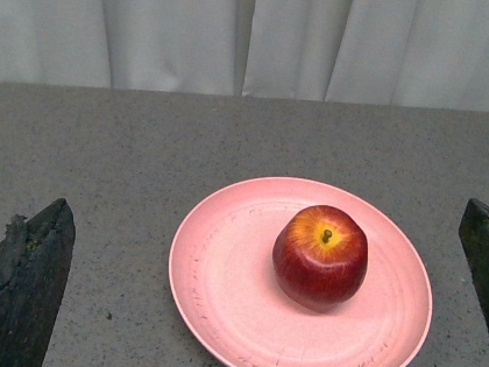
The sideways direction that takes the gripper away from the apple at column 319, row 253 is left.
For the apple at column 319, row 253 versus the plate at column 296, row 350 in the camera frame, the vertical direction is up.
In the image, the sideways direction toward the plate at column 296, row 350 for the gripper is right.
